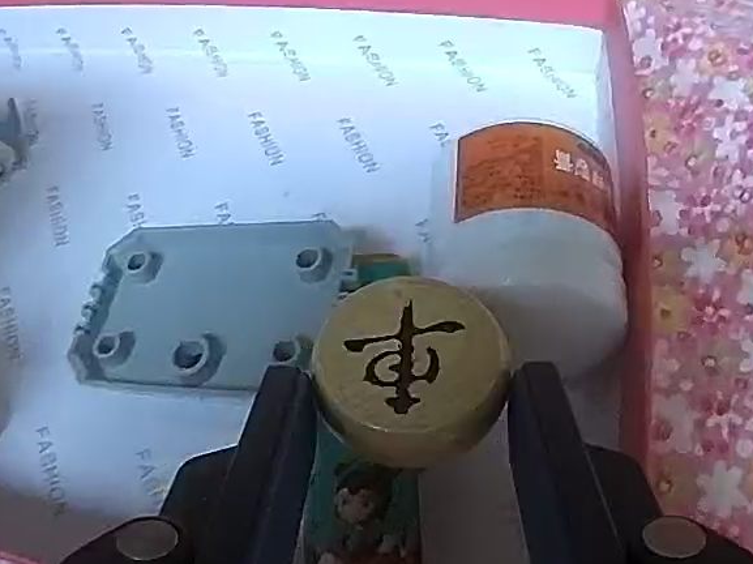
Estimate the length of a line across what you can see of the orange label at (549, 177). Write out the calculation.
Real span ≈ 3.3 cm
Edge pixels: (457, 166), (614, 186)
Apparent span = √((614 − 457)² + (186 − 166)²) = 158 px
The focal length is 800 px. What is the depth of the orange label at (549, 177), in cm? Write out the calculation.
Distance = focal length × real span ÷ apparent span = 800 × 3.3 ÷ 158 = 16.7 cm
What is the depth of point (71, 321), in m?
0.19
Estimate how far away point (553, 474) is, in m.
0.09
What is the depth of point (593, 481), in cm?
8.8
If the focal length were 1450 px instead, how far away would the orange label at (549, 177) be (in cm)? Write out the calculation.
Distance = focal length × real span ÷ apparent span = 1450 × 3.3 ÷ 158 = 30.3 cm
